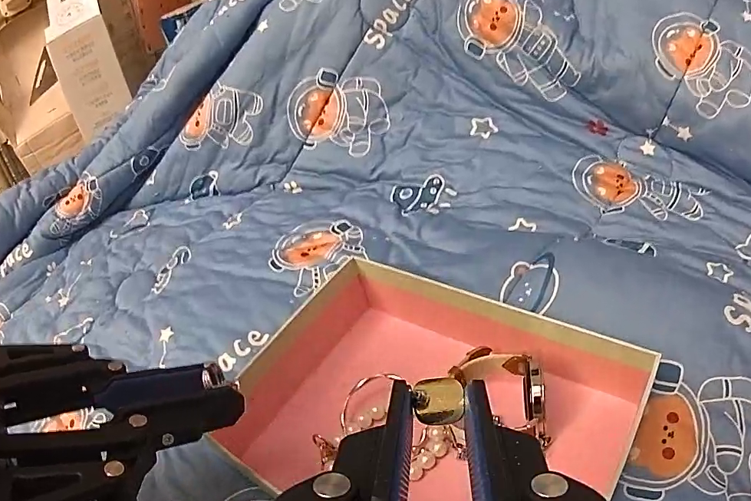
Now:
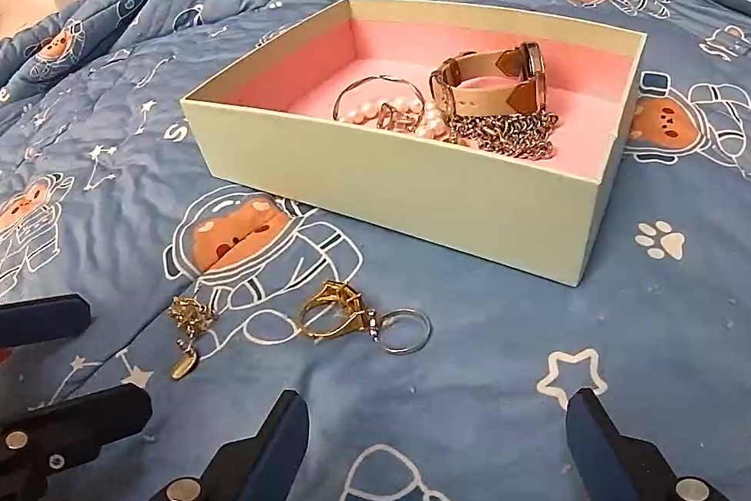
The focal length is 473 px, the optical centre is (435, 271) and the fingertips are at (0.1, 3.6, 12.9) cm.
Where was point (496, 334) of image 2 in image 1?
out of view
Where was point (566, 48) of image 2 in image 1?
[579, 354]
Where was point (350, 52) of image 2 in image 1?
[362, 304]
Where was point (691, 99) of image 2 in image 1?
[700, 396]
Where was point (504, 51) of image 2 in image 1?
[511, 356]
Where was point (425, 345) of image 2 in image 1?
out of view
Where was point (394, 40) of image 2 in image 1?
[405, 305]
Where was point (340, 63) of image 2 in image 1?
[353, 317]
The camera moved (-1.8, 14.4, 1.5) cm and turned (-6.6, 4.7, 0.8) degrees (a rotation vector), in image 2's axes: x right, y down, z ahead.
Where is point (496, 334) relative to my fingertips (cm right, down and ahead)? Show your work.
Same point in image 1: out of view, so can't triangulate
Estimated depth ~ 15.7 cm
Right of the camera = (x - centre x) * depth / focal length = (496 - 435) * 15.7 / 473 = 2.0 cm
Down from the camera = (y - centre y) * depth / focal length = (334 - 271) * 15.7 / 473 = 2.1 cm
From the fingertips = (right, down, depth) - fingertips = (2.0, 2.1, 15.7) - (0.1, 3.6, 12.9) = (1.9, -1.5, 2.8) cm
Between the fingers? no
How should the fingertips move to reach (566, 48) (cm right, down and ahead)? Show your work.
Same point in image 1: (579, 354)
Lens distortion: too large to triangulate
Estimated depth ~ 24.5 cm
Right of the camera ~ 7.6 cm
Down from the camera ~ -12.9 cm
From the fingertips = (right, down, depth) - fingertips = (7.6, -12.9, 24.5) - (0.1, 3.6, 12.9) = (7.5, -16.5, 11.6) cm
Between the fingers? no
